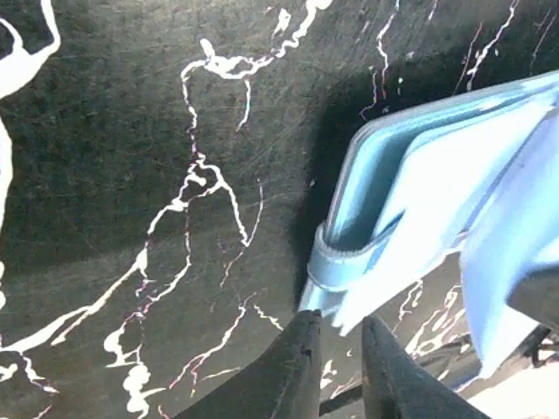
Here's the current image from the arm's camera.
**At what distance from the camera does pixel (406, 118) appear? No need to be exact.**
The depth is 15 cm.

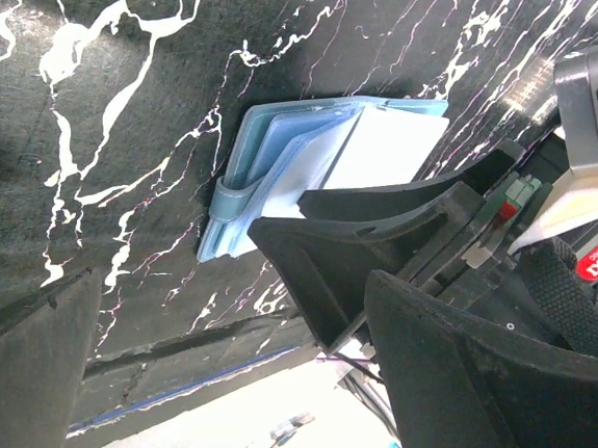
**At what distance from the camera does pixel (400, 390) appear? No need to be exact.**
The depth is 12 cm.

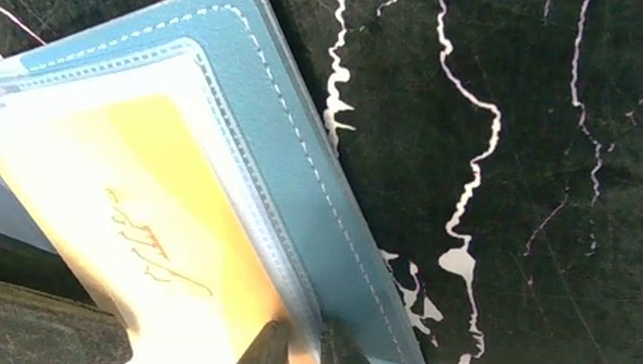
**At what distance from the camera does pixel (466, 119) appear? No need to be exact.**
The depth is 11 cm.

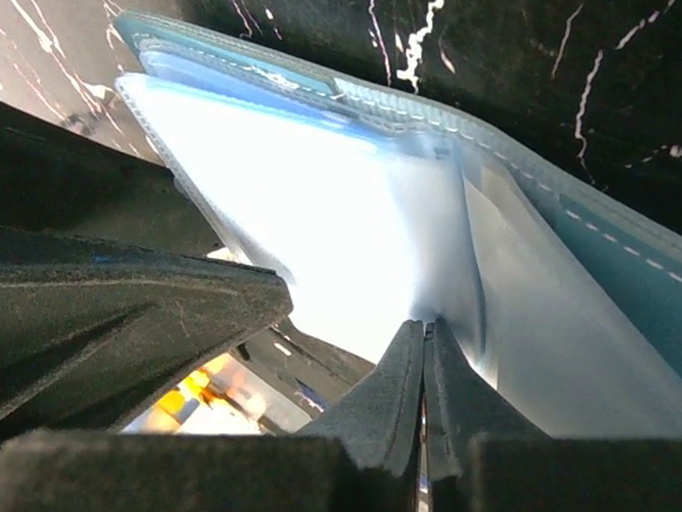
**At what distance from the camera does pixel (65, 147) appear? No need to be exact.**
The depth is 15 cm.

